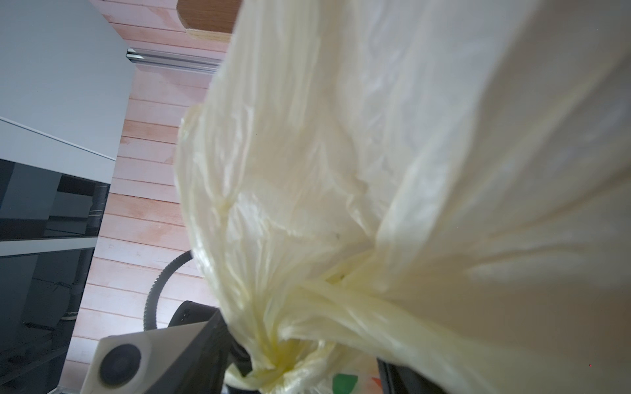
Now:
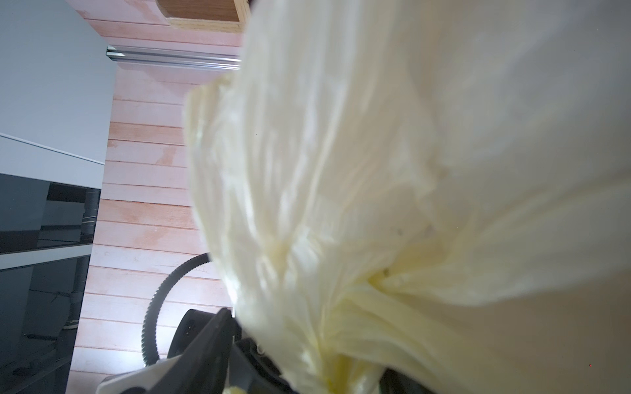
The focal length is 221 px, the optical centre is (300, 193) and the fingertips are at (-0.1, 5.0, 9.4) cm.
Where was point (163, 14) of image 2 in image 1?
[183, 24]
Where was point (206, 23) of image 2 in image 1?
[222, 36]
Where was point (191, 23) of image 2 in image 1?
[208, 34]
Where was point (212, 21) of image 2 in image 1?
[227, 34]
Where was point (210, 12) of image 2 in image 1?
[226, 26]
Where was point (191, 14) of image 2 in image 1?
[208, 26]
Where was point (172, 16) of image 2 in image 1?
[191, 27]
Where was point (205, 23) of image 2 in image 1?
[221, 35]
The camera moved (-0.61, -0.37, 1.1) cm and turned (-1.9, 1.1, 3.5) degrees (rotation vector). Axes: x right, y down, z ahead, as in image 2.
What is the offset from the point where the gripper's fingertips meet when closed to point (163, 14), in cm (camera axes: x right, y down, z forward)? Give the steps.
In image 1: (183, 24)
Lens distortion: small
With the camera's turn undone = (183, 24) rotated by (1.9, -1.1, -3.5) degrees = (164, 18)
Shift in y = 18 - 14 = 4 px, too small to triangulate
Estimated depth ≈ 18.6 cm
Right of the camera ≈ -11.5 cm
Down from the camera ≈ -14.2 cm
From the fingertips = (right, down, depth) - fingertips = (-11.5, -14.2, 18.6) - (-0.1, 5.0, 9.4) = (-11.4, -19.2, 9.2) cm
Between the fingers? no
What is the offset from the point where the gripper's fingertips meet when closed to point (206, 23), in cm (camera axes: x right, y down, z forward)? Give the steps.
In image 1: (222, 36)
Lens distortion: small
With the camera's turn undone = (222, 36) rotated by (1.9, -1.1, -3.5) degrees = (205, 29)
Shift in y = 29 - 23 = 6 px, too small to triangulate
Estimated depth ≈ 18.5 cm
Right of the camera ≈ -7.8 cm
Down from the camera ≈ -13.3 cm
From the fingertips = (right, down, depth) - fingertips = (-7.8, -13.3, 18.5) - (-0.1, 5.0, 9.4) = (-7.7, -18.3, 9.1) cm
Between the fingers? no
